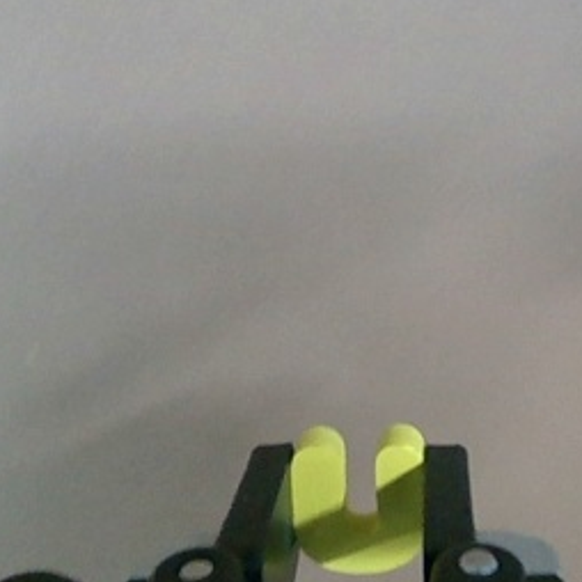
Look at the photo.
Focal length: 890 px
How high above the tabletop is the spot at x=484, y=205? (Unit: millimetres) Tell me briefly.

It's 0 mm up.

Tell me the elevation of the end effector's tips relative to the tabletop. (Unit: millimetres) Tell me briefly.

The drop is 99 mm.

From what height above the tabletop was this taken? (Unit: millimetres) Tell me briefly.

It's 248 mm up.

